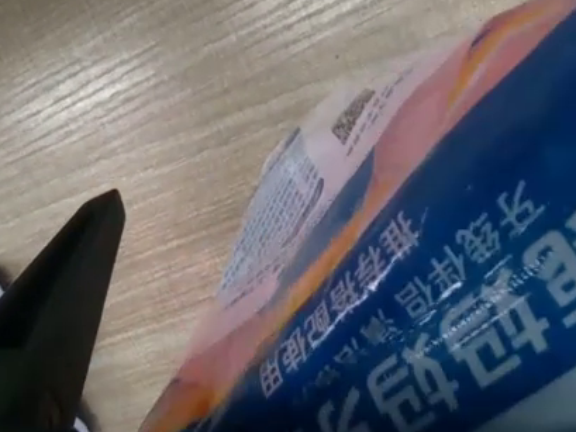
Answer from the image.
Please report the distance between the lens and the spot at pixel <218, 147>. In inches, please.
~7.4 inches

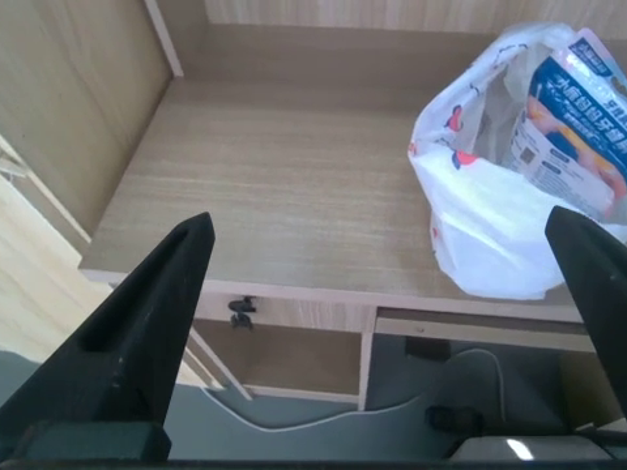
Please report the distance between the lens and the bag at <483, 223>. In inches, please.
~14.6 inches

